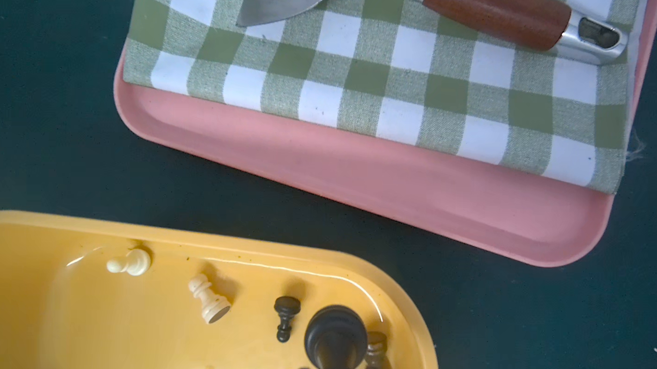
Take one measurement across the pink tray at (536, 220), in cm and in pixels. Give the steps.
True size: about 30.4 cm
Opposite edges: (114, 94), (599, 238)
Size in pixels = sqrt((599 - 114)^2 + (238 - 94)^2) = 506 px
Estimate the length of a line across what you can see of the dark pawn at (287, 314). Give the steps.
True size: about 2.6 cm
Opposite edges: (287, 296), (287, 341)
Size in pixels = 341 - 296 = 45 px
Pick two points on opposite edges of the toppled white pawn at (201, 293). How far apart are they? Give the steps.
True size: about 3.1 cm
Opposite edges: (190, 280), (222, 317)
Size in pixels = sqrt((222 - 190)^2 + (317 - 280)^2) = 49 px
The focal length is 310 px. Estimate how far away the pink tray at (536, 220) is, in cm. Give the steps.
Distance = focal length * true size / size in pixels = 310 * 30.4 / 506 = 18.6 cm
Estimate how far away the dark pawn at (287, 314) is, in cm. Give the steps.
Distance = focal length * true size / size in pixels = 310 * 2.6 / 45 = 17.9 cm
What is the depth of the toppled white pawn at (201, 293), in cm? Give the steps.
Distance = focal length * true size / size in pixels = 310 * 3.1 / 49 = 19.6 cm
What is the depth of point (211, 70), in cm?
19.5
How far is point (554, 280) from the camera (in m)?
0.190
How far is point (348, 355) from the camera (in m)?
0.105
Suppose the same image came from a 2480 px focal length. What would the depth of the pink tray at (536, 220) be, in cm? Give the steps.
Distance = focal length * true size / size in pixels = 2480 * 30.4 / 506 = 149.0 cm
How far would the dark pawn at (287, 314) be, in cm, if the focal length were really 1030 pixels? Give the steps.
Distance = focal length * true size / size in pixels = 1030 * 2.6 / 45 = 59.5 cm
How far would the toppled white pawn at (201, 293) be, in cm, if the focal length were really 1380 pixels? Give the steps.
Distance = focal length * true size / size in pixels = 1380 * 3.1 / 49 = 87.3 cm
